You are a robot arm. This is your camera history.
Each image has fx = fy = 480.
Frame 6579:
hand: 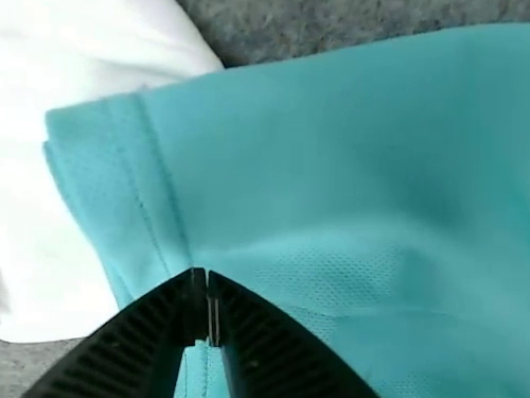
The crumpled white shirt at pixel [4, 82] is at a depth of 120mm.
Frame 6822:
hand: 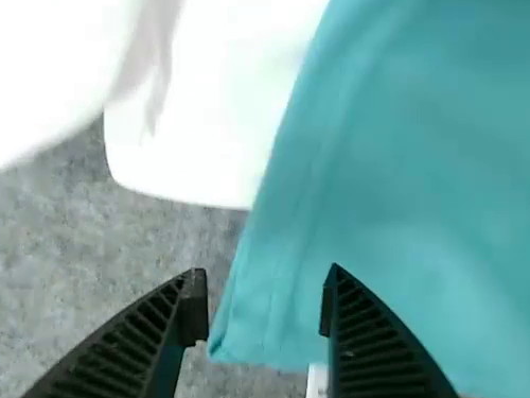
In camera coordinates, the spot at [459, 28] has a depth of 131mm.
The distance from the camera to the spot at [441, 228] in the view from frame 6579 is 143mm.
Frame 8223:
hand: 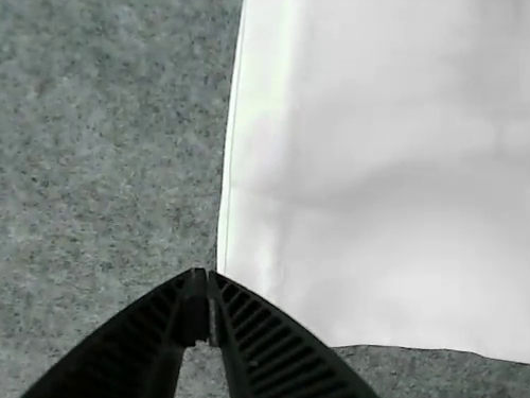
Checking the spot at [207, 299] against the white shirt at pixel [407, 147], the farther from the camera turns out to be the white shirt at pixel [407, 147].
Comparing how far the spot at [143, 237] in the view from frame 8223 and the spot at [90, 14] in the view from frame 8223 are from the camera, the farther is the spot at [143, 237] in the view from frame 8223.
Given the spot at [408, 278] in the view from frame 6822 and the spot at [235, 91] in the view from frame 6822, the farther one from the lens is the spot at [408, 278] in the view from frame 6822.
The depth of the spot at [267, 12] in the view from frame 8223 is 143mm.
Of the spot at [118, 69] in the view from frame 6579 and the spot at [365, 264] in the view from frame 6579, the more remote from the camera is the spot at [365, 264] in the view from frame 6579.
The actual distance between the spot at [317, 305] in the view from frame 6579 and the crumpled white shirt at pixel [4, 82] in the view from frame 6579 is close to 108mm.
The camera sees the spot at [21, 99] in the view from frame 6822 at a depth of 111mm.
